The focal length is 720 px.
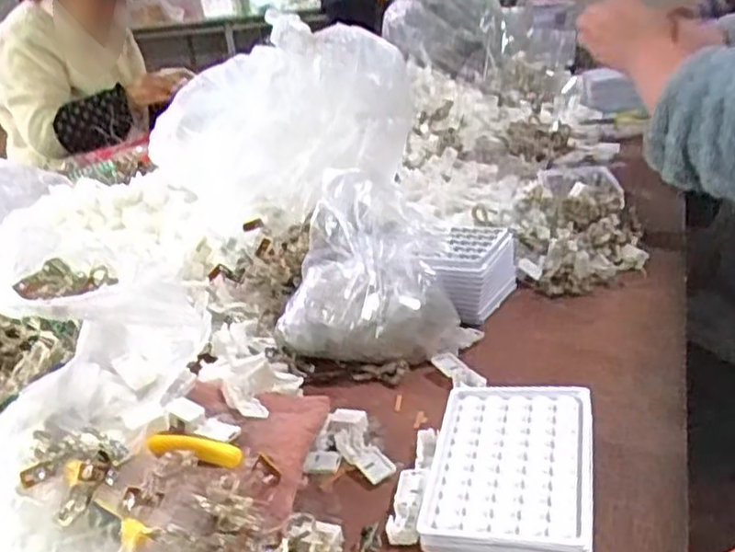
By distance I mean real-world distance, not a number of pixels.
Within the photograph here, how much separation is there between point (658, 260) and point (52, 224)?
728mm

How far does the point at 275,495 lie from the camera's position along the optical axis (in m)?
0.43

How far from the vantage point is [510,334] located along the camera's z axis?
2.081 ft

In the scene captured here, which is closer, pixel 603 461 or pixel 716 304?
pixel 603 461

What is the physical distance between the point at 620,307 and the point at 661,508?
0.877 ft

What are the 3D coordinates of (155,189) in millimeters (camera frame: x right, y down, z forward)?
(-280, -115, 950)

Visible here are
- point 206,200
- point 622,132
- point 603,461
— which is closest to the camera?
point 603,461

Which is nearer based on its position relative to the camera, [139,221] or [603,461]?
[603,461]

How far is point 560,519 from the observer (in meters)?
0.40

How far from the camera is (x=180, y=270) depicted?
0.80 metres

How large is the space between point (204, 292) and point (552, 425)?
0.42 m

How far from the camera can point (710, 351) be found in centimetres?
86.8

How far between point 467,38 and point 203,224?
828 millimetres

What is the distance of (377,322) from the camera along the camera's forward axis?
0.59 meters

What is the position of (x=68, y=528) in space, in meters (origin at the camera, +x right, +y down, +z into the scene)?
(-0.160, 0.135, 0.385)

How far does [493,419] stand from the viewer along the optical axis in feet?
1.58

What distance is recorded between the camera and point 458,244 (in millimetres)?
686

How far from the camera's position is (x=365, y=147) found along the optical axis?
3.008ft

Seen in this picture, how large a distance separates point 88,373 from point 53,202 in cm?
50.8

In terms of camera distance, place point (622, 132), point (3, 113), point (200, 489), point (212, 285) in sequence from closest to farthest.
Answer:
point (200, 489)
point (212, 285)
point (622, 132)
point (3, 113)

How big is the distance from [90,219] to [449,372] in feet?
1.85

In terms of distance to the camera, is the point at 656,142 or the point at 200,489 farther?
the point at 656,142

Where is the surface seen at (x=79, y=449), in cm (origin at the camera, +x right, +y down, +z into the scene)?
(-17.1, 10.3, 42.7)
